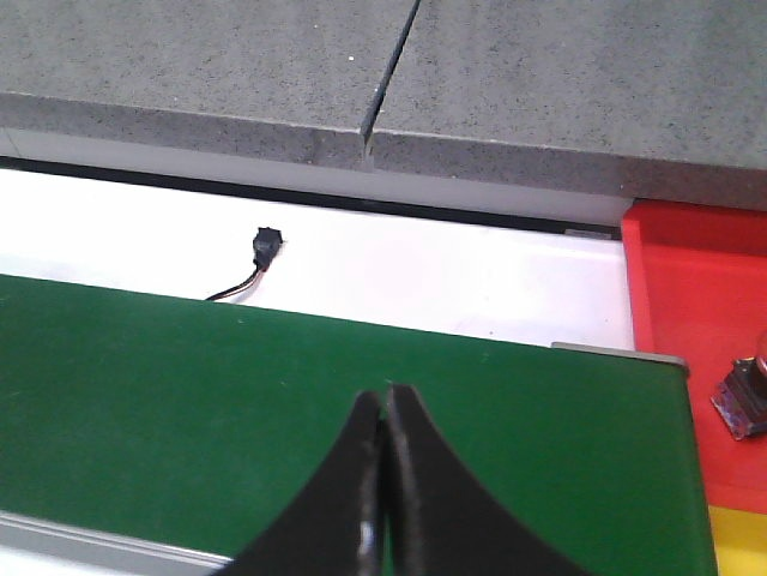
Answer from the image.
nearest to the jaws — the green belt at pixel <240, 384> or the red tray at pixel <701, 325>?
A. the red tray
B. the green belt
B. the green belt
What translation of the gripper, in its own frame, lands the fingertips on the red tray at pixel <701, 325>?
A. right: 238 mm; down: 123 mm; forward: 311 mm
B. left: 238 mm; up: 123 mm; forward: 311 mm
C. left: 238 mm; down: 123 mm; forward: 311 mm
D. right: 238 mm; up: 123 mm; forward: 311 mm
A. right: 238 mm; down: 123 mm; forward: 311 mm
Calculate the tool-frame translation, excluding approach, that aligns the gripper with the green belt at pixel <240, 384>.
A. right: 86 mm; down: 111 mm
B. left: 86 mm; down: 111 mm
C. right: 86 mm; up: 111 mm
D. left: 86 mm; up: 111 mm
B. left: 86 mm; down: 111 mm
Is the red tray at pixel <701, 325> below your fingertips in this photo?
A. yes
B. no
B. no
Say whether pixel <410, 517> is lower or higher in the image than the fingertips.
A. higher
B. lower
B. lower
